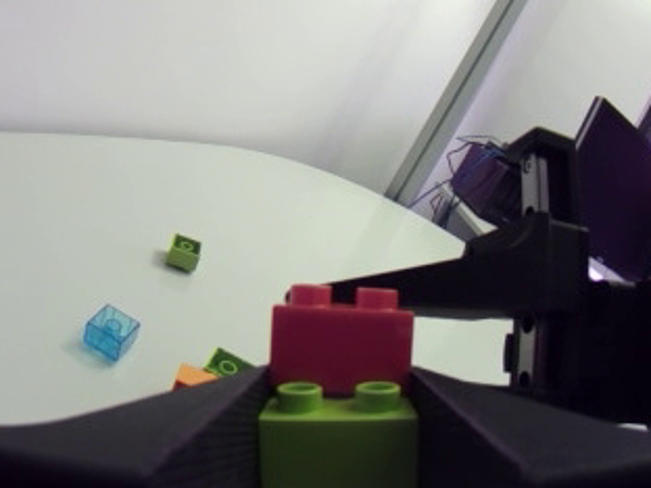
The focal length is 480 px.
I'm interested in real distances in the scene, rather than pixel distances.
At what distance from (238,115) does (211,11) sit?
0.244m

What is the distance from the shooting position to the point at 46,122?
1.929 ft

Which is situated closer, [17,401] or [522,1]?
[17,401]

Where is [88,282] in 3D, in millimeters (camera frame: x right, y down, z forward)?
(-208, 33, 378)

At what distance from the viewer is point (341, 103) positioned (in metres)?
1.126

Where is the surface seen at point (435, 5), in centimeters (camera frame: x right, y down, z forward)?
(29.0, -64.2, 113.6)

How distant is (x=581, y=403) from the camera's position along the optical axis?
0.433ft

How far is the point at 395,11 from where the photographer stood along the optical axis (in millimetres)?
1042

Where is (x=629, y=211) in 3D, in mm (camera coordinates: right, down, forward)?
(992, -110, 1324)

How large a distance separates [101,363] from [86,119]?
1.567 feet

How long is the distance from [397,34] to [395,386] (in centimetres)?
116.9

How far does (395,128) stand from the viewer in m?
1.381

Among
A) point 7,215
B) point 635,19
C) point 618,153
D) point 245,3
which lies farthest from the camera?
point 635,19

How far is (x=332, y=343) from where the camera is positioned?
0.105 metres

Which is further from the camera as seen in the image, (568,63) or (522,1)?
(568,63)

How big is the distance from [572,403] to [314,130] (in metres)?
1.040

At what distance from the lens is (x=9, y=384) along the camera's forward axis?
9.83 inches

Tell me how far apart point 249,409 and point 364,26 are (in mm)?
1060

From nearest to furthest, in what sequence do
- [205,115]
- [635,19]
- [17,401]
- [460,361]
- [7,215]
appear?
[17,401]
[7,215]
[460,361]
[205,115]
[635,19]

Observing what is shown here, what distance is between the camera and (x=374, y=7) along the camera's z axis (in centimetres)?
98.3

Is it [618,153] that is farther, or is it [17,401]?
[618,153]

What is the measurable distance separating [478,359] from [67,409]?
1.667ft

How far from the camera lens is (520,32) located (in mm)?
1769
